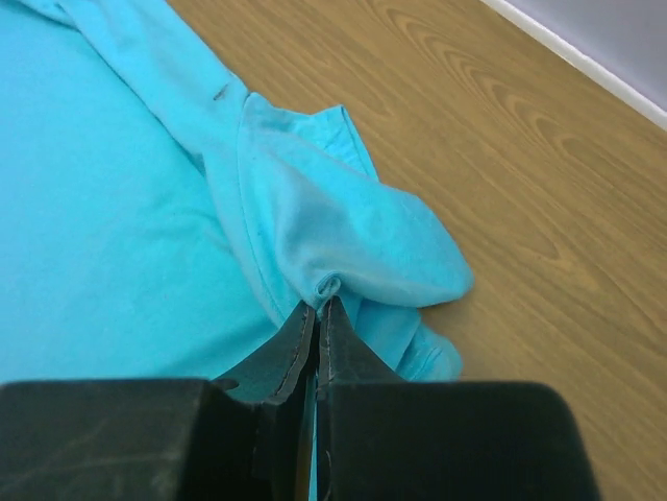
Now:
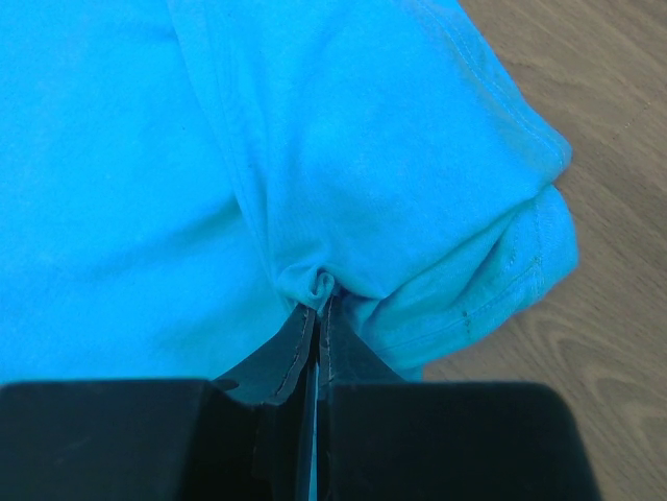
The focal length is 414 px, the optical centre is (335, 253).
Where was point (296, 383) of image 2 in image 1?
on the gripper
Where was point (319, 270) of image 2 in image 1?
moved
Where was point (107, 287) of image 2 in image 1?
hidden
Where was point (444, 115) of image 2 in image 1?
hidden
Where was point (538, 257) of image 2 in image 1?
hidden
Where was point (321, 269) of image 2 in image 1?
moved
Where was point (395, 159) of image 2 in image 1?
hidden
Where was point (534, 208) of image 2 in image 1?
hidden
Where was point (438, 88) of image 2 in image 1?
hidden
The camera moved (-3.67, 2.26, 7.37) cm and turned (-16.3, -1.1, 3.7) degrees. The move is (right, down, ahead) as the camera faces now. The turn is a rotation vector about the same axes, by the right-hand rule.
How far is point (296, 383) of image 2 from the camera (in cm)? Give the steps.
Match in image 1: it moves with the camera, so can't triangulate
Depth by eye ≈ 7.4 cm
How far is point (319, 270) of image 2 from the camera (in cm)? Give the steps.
Match in image 1: it moved, so can't triangulate
Depth by eye ≈ 15.1 cm
